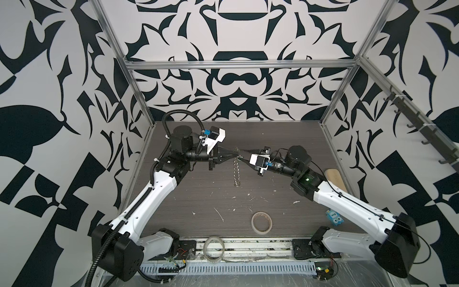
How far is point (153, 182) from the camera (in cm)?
49.1
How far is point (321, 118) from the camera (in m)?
1.265
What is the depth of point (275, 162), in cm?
59.7
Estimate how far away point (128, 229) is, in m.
0.408
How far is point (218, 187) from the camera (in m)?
0.930
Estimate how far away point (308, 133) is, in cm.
120.1
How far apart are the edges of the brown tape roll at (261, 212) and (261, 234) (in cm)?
9.5
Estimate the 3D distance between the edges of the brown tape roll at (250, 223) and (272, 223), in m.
0.100
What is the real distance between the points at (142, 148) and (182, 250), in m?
0.677
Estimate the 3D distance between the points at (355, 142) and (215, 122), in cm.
83.0
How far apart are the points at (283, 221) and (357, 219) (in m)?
0.419
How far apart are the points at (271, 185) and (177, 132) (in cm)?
60.9
